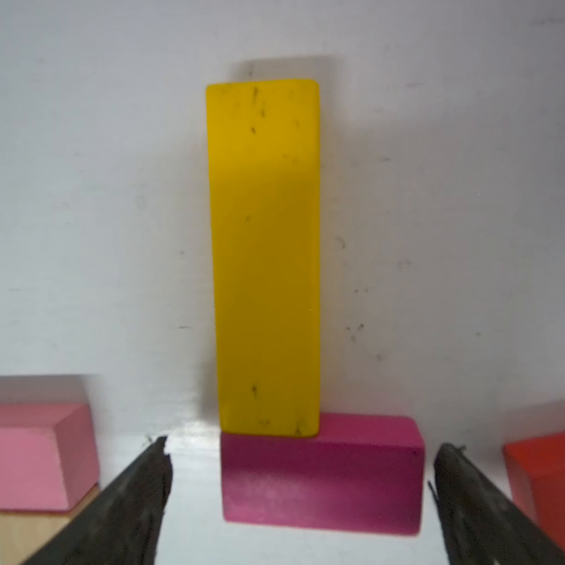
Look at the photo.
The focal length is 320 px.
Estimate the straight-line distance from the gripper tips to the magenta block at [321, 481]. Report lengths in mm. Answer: 7 mm
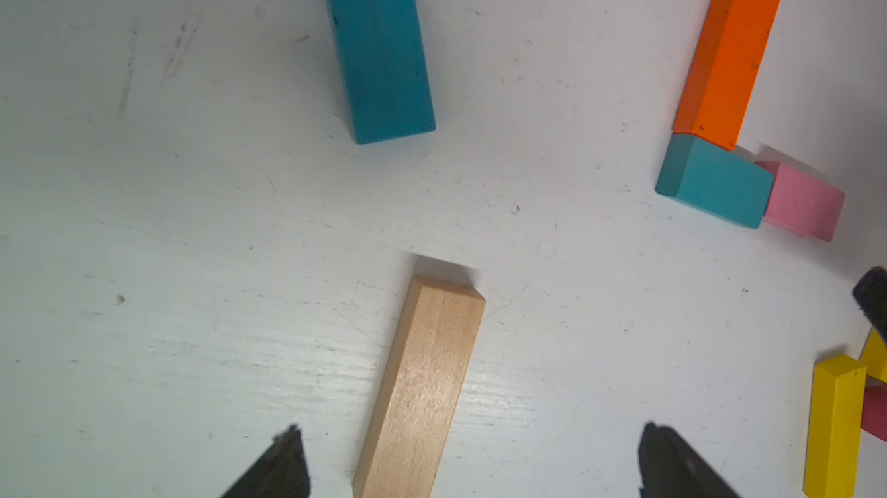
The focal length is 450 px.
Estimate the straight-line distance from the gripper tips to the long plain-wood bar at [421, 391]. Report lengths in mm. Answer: 85 mm
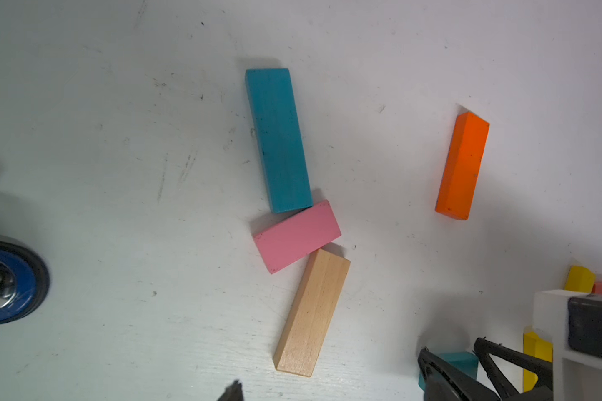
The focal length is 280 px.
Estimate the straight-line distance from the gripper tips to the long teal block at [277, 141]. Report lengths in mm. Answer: 153 mm
